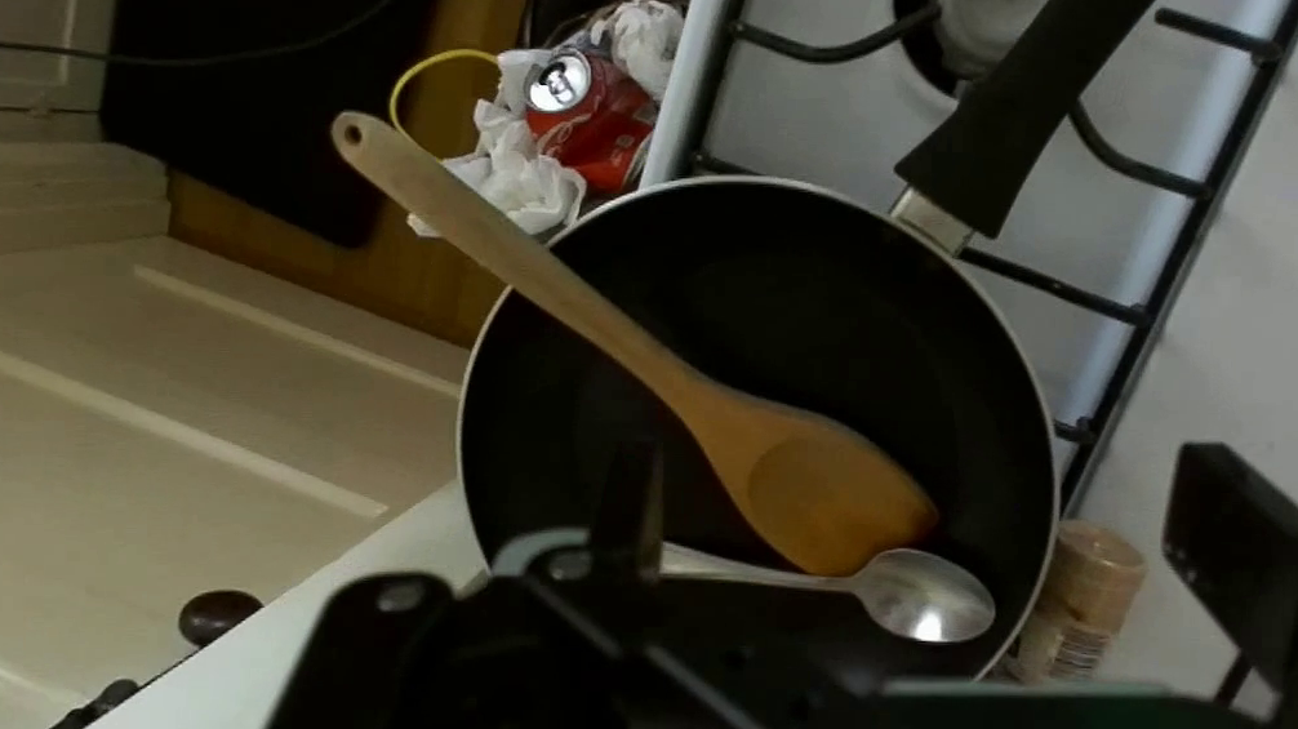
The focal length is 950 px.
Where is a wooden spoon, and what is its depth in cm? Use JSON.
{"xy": [825, 496], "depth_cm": 42.4}
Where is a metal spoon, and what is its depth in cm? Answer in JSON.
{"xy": [923, 596], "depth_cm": 42.7}
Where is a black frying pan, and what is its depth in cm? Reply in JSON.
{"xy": [808, 296], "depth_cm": 42.3}
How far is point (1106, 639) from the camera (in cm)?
43.4
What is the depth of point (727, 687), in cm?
8.8
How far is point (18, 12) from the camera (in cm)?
139.3
